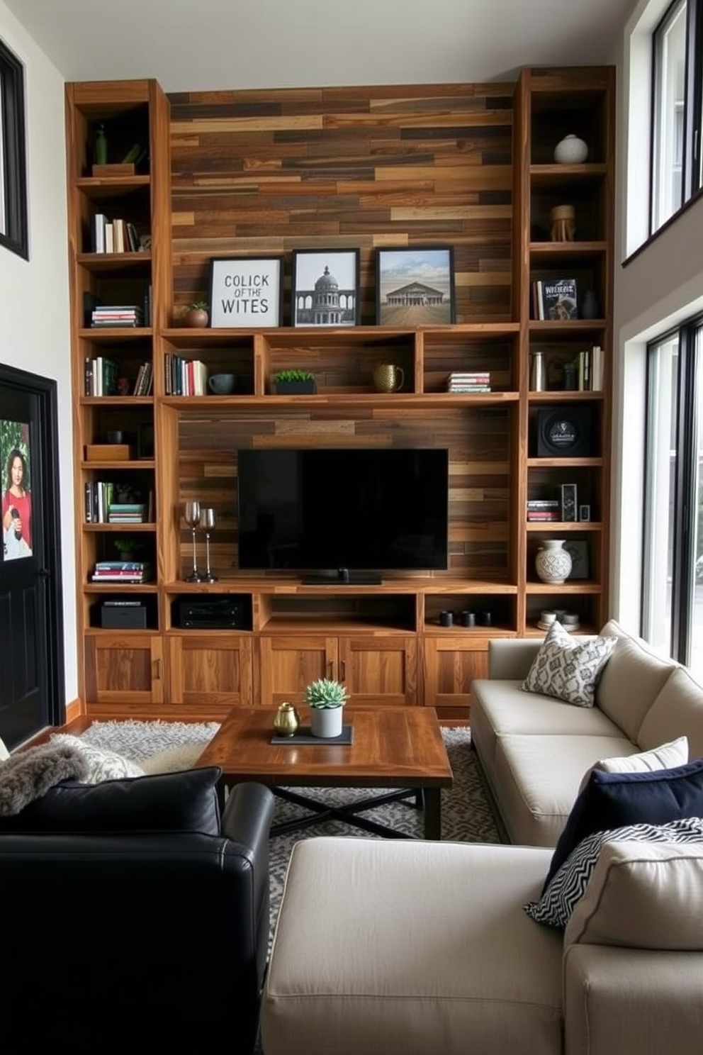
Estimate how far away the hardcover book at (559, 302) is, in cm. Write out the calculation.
Edge pixels: (557, 279), (557, 320)
Real size: about 25.2 cm
Apparent size = 320 - 279 = 41 px
Focal length: about 690 px
Depth = focal length * real size / apparent size = 690 * 25.2 / 41 = 424.1 cm
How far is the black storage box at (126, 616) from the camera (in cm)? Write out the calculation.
Edge pixels: (99, 614), (147, 614)
Real size: about 30.0 cm
Apparent size = 147 - 99 = 48 px
Depth = focal length * real size / apparent size = 690 * 30.0 / 48 = 431.2 cm
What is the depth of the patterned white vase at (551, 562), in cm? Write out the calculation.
Edge pixels: (553, 539), (553, 585)
Real size: about 28.2 cm
Apparent size = 585 - 539 = 46 px
Depth = focal length * real size / apparent size = 690 * 28.2 / 46 = 423.0 cm
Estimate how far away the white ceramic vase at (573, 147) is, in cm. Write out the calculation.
Edge pixels: (553, 150), (588, 150)
Real size: about 21.0 cm
Apparent size = 588 - 553 = 35 px
Depth = focal length * real size / apparent size = 690 * 21.0 / 35 = 414.0 cm
